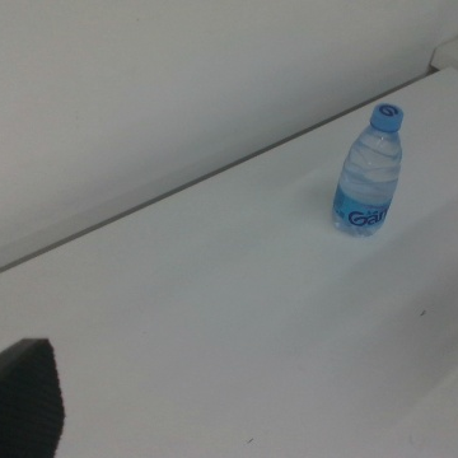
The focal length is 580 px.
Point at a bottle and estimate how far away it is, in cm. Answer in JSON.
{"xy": [369, 176], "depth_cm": 61.9}
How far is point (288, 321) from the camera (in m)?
0.609
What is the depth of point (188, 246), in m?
0.678
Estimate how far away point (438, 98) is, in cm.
88.6
